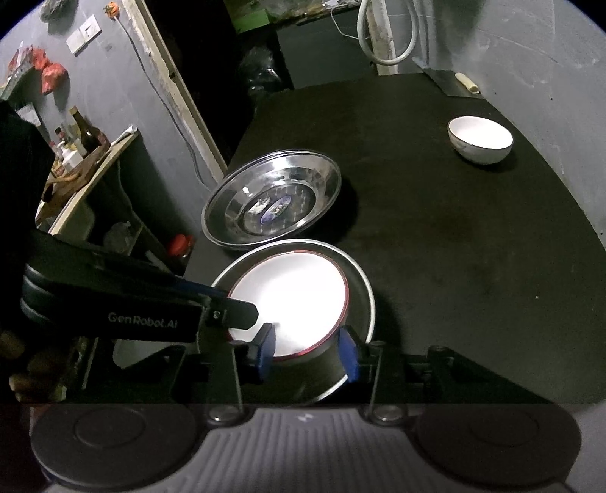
### Which object lies further away from the lens, the surface at (140, 100) or the surface at (515, 298)?
(A) the surface at (515, 298) (B) the surface at (140, 100)
(B)

### The surface at (495, 341) is it farther from camera than the surface at (505, 271)?
(A) Yes (B) No
(B)

### How do the surface at (534, 377) and the surface at (160, 219) compare, which is closer to the camera?
(A) the surface at (534, 377) (B) the surface at (160, 219)
(A)

